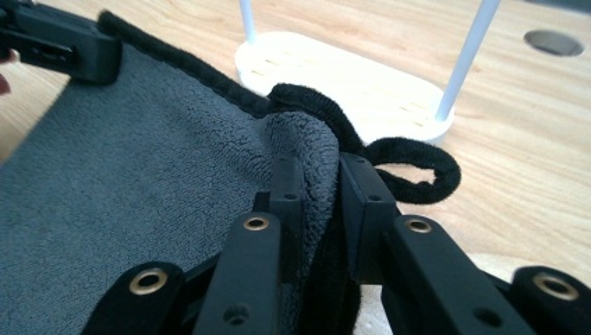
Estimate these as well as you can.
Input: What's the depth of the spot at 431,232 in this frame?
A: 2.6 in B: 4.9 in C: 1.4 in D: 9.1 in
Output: A
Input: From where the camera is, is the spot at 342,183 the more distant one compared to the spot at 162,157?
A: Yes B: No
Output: B
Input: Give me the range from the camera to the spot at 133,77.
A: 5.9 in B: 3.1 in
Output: A
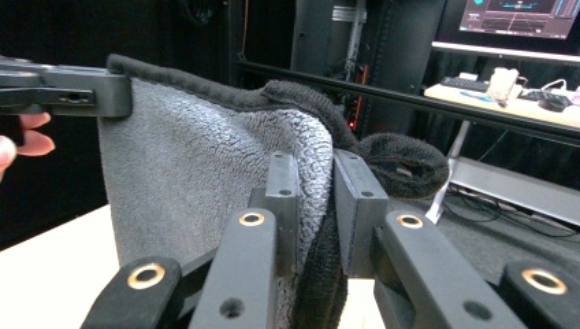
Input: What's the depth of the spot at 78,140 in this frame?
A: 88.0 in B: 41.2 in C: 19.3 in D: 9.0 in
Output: B
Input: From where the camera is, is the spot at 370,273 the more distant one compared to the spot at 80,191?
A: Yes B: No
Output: B
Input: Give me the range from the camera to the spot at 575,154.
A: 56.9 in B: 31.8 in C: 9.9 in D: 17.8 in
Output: A
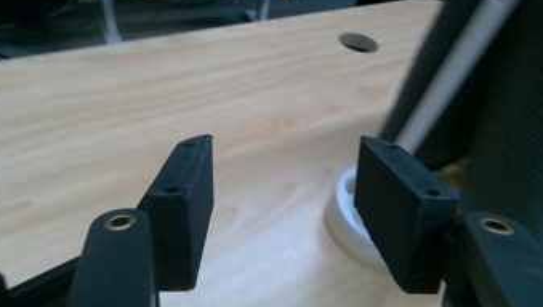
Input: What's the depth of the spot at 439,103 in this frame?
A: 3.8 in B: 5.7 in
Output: B
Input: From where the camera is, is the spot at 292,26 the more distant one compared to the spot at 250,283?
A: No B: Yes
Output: B
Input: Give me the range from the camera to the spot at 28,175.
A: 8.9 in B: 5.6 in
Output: A
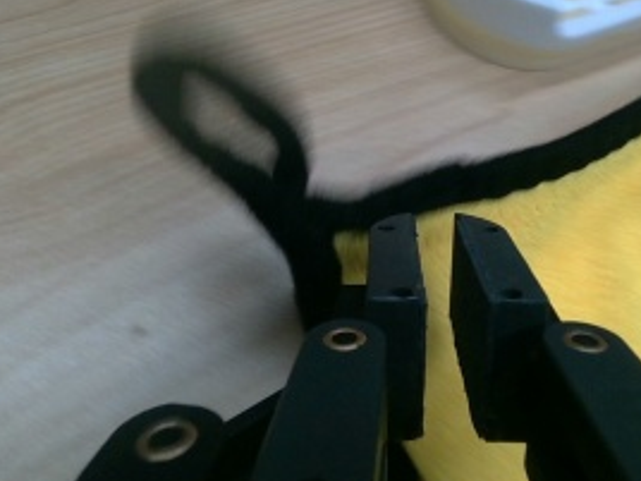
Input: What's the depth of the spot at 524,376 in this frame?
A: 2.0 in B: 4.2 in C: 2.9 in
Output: C
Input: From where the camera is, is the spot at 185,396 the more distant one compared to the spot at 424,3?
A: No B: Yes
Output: A
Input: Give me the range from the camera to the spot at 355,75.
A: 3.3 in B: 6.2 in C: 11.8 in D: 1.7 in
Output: B
